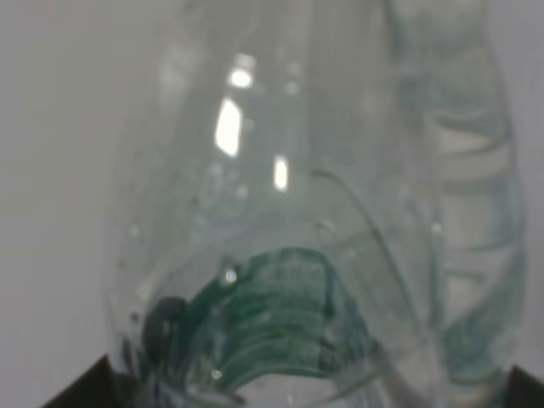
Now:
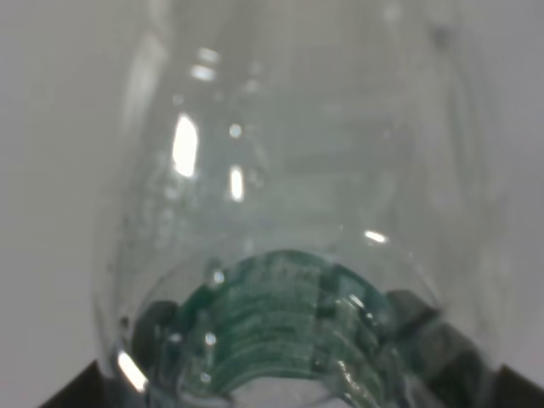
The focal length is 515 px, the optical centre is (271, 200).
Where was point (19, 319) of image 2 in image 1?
out of view
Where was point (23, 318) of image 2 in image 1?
out of view
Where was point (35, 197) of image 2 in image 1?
out of view
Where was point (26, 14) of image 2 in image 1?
out of view
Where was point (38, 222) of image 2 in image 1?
out of view
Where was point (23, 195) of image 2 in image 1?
out of view
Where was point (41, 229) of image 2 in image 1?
out of view
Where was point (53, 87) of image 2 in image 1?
out of view
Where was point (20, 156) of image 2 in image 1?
out of view
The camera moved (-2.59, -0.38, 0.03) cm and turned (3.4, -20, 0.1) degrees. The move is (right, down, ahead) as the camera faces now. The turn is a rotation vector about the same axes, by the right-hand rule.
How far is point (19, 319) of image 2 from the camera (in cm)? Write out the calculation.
Same point in image 1: out of view, so can't triangulate
Depth ≈ 30.5 cm
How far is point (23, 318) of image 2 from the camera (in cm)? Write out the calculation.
Same point in image 1: out of view, so can't triangulate
Depth ≈ 30.5 cm
